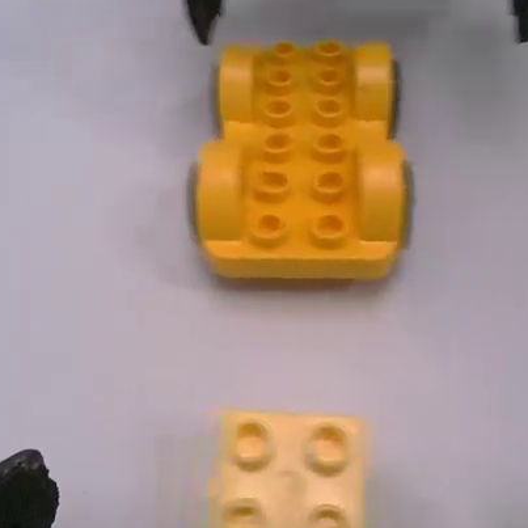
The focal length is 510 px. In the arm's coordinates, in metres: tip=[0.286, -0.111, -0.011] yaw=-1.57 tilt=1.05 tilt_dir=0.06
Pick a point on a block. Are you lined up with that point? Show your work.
Block: pixel (286, 498)
Spot straight below the gripper: (300, 490)
Offset right in the picture ≈ -0.003 m
Offset up in the picture ≈ -0.001 m
Picture right, in the arm's axes = (cos(yaw), sin(yaw)) = (cos(-1.57), sin(-1.57)) = (0.001, -1.000)
Picture up, in the arm's axes = (-sin(yaw), cos(yaw)) = (1.000, 0.001)
Move = offset right × picture right + offset up × picture up = -0.003 × (0.001, -1.000) + (-0.001) × (1.000, 0.001) = (-0.001, 0.003) m
Goal = tip + move = (0.286, -0.111) + (-0.001, 0.003) = (0.285, -0.108) m
Distance to move = √((-0.001)² + 0.003²) = 0.003 m
Lined up (within 0.02 m)? 0.003 < 0.02, so yes
